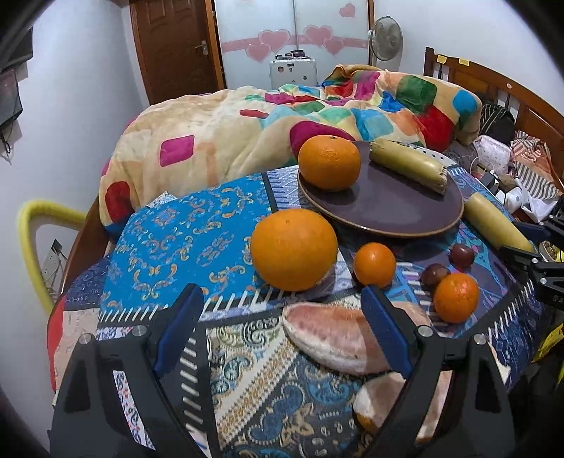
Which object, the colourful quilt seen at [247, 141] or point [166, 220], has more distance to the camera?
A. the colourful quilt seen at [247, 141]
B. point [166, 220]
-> A.
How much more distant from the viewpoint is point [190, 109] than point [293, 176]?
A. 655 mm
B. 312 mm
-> B.
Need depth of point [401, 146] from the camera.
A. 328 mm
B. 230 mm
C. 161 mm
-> B.
